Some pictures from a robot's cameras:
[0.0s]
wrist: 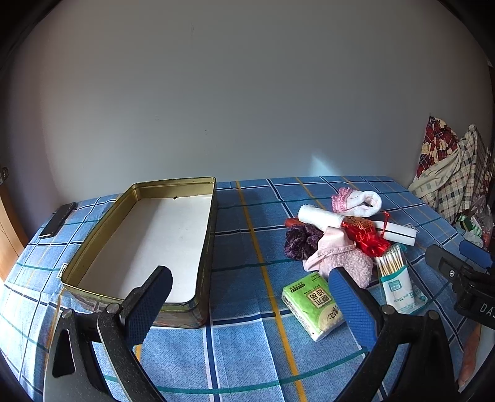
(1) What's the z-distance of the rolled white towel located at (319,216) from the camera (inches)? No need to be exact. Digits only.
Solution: 11
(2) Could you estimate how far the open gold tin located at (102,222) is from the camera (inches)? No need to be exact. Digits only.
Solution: 10
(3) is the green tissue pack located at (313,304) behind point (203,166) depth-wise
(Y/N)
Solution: N
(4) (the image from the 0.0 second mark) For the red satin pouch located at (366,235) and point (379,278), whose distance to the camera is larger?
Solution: red satin pouch located at (366,235)
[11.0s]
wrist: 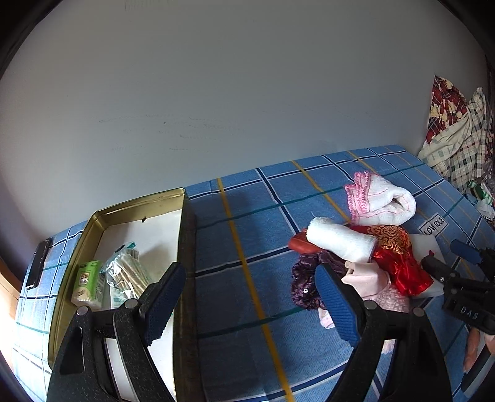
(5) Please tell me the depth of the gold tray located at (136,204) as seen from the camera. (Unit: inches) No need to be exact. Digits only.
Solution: 11
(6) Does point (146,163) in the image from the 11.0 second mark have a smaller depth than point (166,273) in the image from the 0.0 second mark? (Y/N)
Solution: N
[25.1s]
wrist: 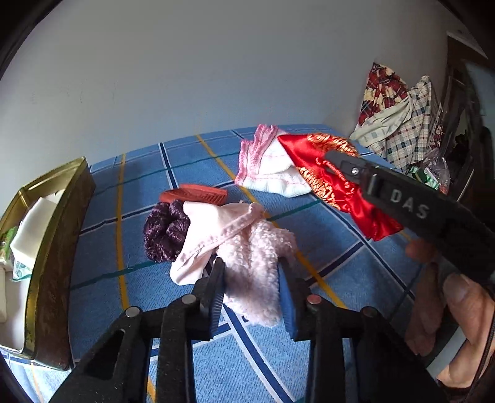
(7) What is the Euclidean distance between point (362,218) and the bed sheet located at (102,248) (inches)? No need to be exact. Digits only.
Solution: 9
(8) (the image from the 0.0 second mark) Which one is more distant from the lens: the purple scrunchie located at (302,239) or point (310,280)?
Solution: purple scrunchie located at (302,239)
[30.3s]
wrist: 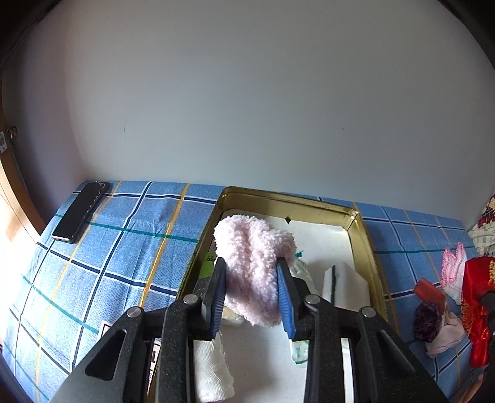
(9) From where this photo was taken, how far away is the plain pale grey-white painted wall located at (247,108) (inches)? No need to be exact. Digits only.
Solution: 10
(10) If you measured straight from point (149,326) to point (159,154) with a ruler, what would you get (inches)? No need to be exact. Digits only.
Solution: 12
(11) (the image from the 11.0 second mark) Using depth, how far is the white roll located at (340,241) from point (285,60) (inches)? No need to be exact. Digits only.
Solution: 12
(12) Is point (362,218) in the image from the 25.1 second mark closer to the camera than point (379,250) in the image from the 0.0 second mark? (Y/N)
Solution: Y
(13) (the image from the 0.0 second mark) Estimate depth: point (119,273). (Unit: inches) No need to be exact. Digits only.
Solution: 8
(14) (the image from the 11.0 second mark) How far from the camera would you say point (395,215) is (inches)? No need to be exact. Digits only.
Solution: 8
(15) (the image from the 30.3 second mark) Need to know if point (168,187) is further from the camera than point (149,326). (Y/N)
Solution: Y
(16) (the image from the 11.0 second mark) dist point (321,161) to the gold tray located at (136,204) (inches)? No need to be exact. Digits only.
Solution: 14
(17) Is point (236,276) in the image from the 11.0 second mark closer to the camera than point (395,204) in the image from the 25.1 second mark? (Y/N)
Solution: N
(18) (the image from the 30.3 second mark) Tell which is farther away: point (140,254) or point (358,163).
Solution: point (358,163)
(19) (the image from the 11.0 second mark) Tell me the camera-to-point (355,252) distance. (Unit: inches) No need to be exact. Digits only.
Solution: 6
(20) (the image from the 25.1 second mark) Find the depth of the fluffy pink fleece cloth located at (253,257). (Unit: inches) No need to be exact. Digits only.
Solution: 5
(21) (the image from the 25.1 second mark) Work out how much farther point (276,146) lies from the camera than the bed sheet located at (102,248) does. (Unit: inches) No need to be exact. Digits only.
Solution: 4
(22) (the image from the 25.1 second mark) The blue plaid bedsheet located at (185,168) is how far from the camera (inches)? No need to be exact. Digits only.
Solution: 11
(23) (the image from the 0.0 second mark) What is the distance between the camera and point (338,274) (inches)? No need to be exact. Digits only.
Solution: 4
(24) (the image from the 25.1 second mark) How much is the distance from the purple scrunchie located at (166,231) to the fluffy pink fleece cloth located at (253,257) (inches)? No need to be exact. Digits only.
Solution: 3
